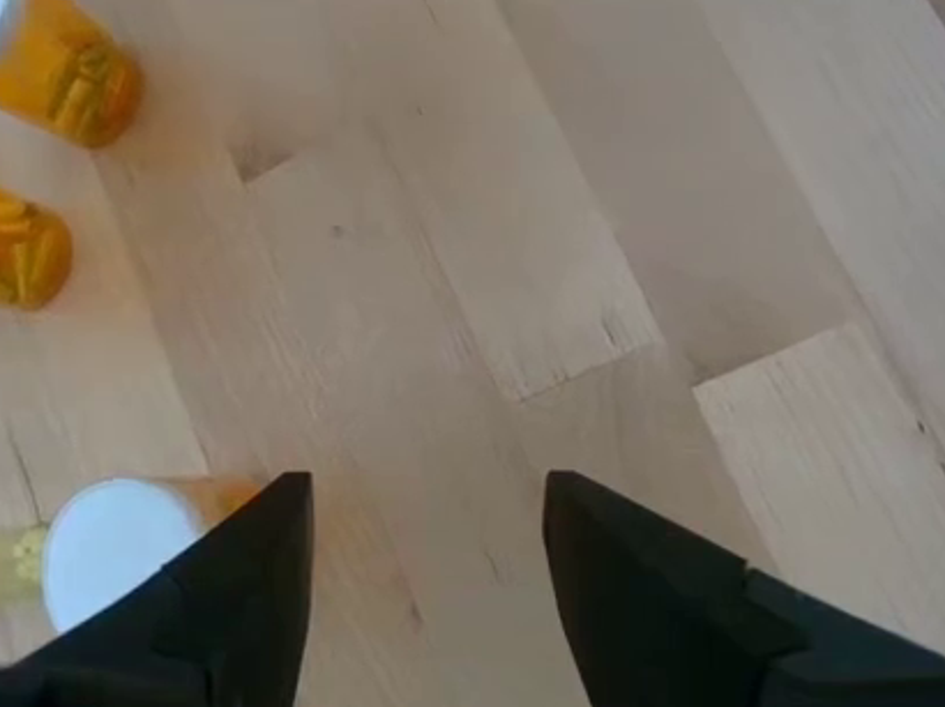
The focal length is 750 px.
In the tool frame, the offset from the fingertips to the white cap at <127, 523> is 0.07 metres left, 0.03 metres down and 0.05 metres forward.
